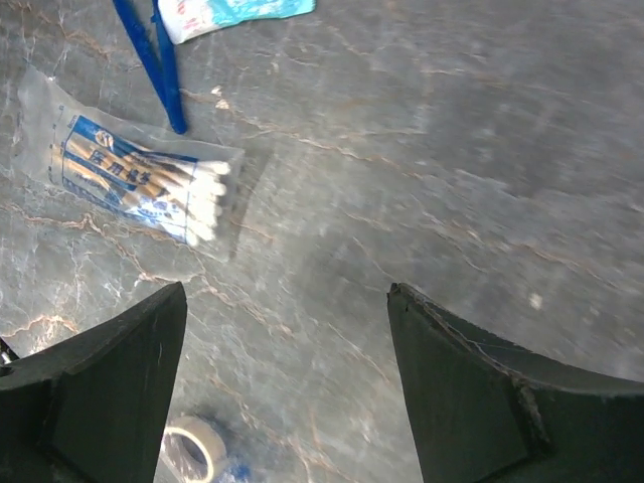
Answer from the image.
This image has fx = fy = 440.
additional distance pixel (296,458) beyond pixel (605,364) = 0.042m
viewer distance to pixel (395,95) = 0.184m
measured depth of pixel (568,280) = 0.175m
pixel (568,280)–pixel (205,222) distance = 0.156m
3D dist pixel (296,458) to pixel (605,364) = 0.143m
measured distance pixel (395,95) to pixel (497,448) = 0.146m
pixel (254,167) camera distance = 0.205m
